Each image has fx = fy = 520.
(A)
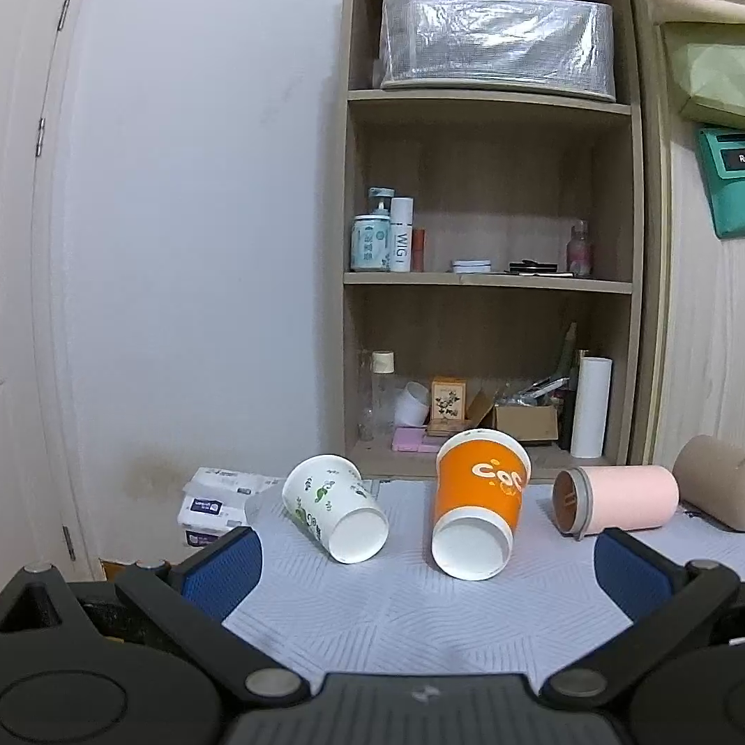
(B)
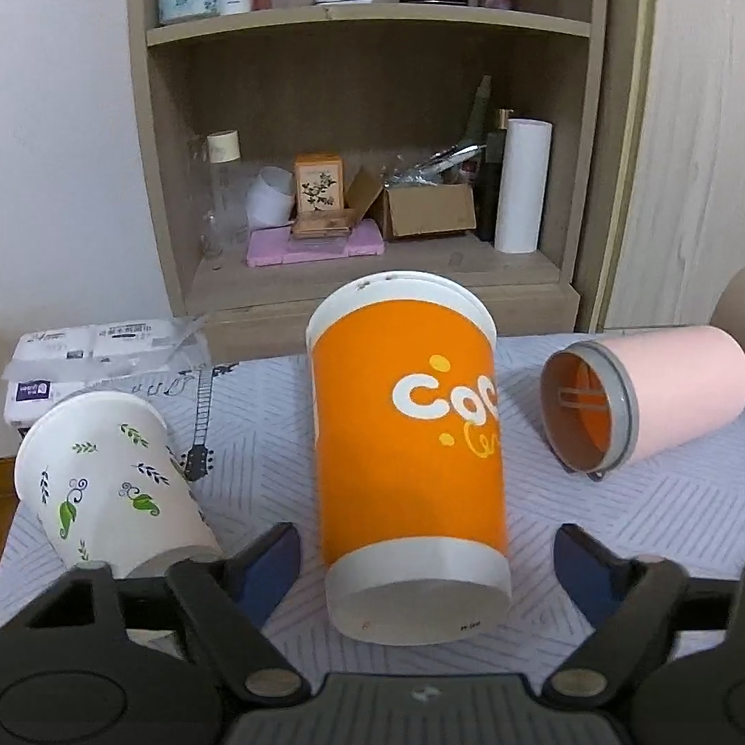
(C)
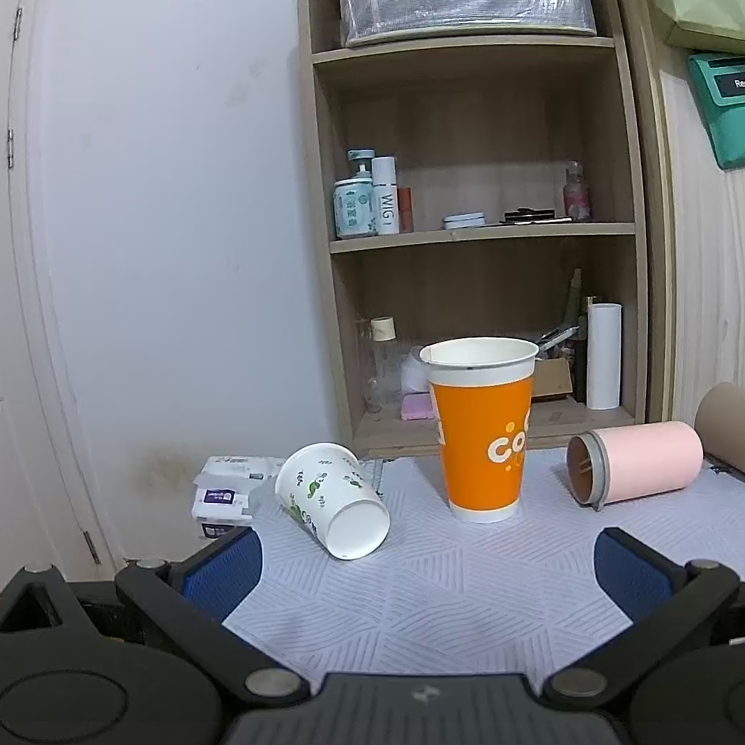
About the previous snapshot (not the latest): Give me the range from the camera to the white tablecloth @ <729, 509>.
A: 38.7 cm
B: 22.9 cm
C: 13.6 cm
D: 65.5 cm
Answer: B
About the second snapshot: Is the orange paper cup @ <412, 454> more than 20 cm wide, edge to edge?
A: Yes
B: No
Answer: B
